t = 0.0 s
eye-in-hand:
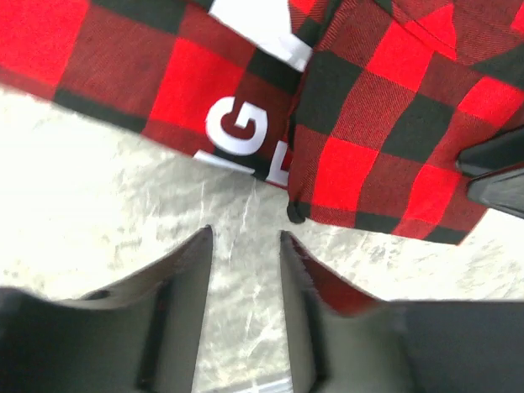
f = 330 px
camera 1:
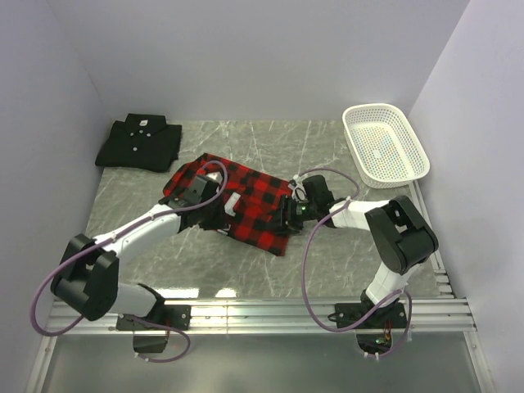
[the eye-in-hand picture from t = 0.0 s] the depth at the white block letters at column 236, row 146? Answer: 18.1cm
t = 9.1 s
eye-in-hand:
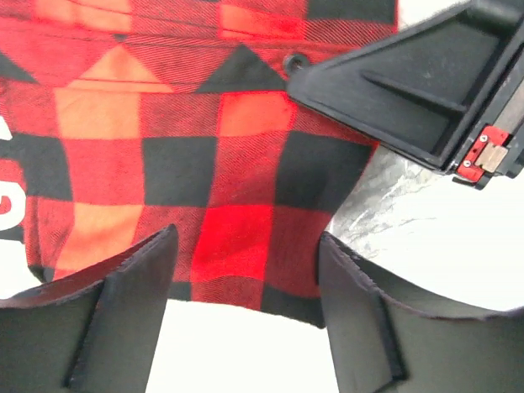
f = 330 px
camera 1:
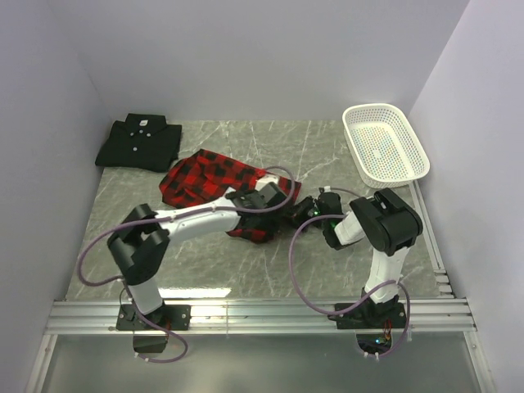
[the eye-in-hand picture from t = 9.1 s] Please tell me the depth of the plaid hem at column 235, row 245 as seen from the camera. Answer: 19.6cm
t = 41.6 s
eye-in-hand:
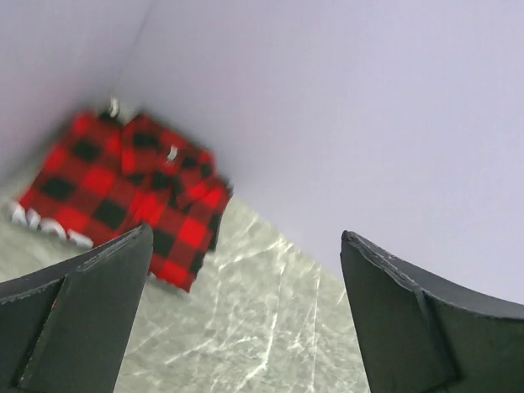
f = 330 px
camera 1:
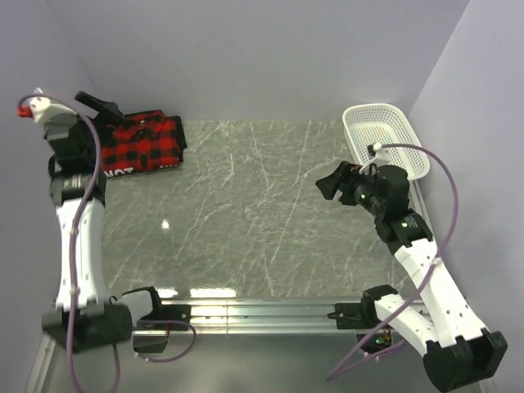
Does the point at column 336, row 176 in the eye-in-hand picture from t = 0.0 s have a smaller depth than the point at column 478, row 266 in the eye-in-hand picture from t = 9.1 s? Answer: yes
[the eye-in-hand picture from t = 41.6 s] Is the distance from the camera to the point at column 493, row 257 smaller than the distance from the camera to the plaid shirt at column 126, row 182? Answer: no
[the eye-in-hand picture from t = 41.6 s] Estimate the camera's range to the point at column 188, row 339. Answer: 50.4cm
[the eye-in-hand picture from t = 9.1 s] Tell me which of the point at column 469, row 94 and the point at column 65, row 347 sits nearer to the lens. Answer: the point at column 65, row 347
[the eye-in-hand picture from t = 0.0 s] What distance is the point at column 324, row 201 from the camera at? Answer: 18.9cm
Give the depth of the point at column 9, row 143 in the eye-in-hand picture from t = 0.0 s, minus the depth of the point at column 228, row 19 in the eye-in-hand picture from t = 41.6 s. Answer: -30.4cm
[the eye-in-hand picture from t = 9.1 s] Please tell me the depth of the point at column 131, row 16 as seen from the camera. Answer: 16.6cm
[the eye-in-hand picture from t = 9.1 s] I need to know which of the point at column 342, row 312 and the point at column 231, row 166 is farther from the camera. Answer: the point at column 231, row 166
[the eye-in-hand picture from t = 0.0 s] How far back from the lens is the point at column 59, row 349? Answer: 4.1cm
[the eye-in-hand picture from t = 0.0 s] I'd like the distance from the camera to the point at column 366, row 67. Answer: 16.8cm
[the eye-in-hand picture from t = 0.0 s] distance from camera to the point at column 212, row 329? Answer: 24.7cm
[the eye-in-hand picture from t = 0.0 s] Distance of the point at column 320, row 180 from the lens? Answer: 18.5cm
